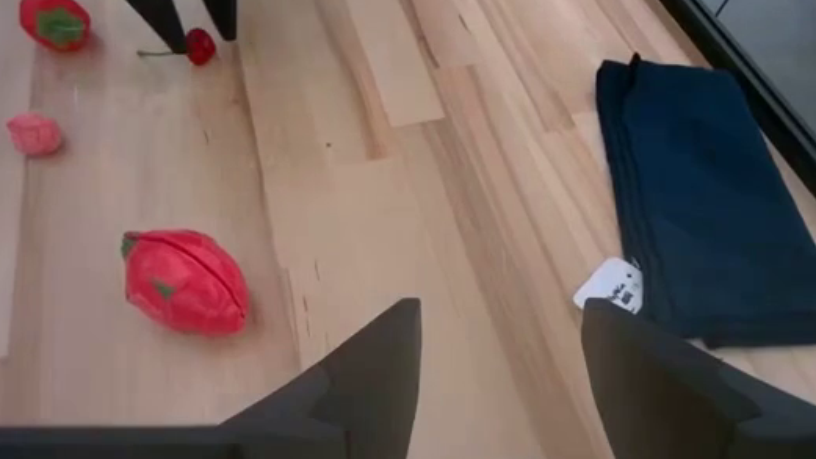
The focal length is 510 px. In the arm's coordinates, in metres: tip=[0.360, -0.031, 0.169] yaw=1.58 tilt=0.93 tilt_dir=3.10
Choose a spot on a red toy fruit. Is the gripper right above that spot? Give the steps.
Red toy fruit: at (185, 284)
Where the gripper would land: (455, 451)
Error right in the image ~ -0.136 m
Error up in the image ~ 0.065 m
Image right, in the arm's axes = (cos(yaw), sin(yaw)) = (cos(1.58), sin(1.58)) = (-0.009, 1.000)
Image up, in the arm's axes = (-sin(yaw), cos(yaw)) = (-1.000, -0.009)
Move = error right * image right + error up * image up = -0.136 * (-0.009, 1.000) + 0.065 * (-1.000, -0.009) = (-0.064, -0.137) m
Goal = tip + move = (0.360, -0.031) + (-0.064, -0.137) = (0.296, -0.168) m
Length of the move = sqrt((-0.064)**2 + (-0.137)**2) = 0.151 m
Lined up (within 0.02 m)? 0.151 >= 0.02, so no
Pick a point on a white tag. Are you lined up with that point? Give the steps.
White tag: at (613, 284)
Where the gripper would land: (455, 451)
Error right in the image ~ 0.099 m
Error up in the image ~ 0.099 m
Image right, in the arm's axes = (cos(yaw), sin(yaw)) = (cos(1.58), sin(1.58)) = (-0.009, 1.000)
Image up, in the arm's axes = (-sin(yaw), cos(yaw)) = (-1.000, -0.009)
Move = error right * image right + error up * image up = 0.099 * (-0.009, 1.000) + 0.099 * (-1.000, -0.009) = (-0.100, 0.098) m
Goal = tip + move = (0.360, -0.031) + (-0.100, 0.098) = (0.260, 0.067) m
Length of the move = sqrt((-0.100)**2 + 0.098**2) = 0.140 m
Lined up (within 0.02 m)? 0.140 >= 0.02, so no
